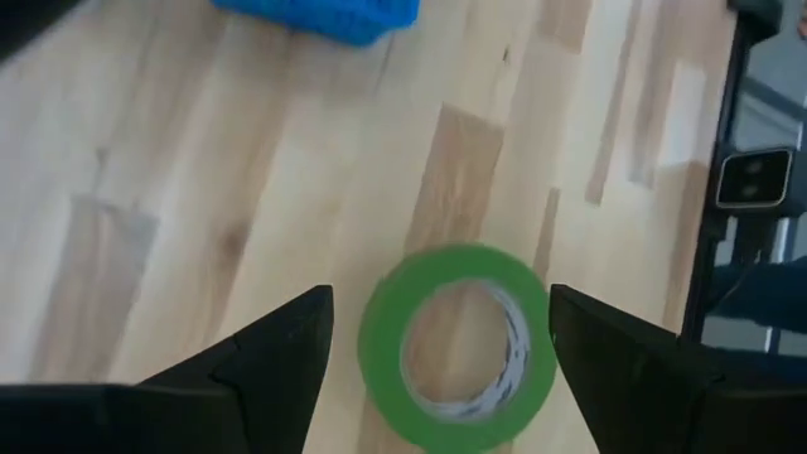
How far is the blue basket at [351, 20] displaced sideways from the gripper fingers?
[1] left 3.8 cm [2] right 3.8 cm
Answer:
1
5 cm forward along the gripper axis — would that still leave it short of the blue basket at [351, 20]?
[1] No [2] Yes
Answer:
2
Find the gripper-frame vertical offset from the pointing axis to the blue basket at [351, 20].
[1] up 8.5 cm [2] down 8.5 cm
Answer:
1
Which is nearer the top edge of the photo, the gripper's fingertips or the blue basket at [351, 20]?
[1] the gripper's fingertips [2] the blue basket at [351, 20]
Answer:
2
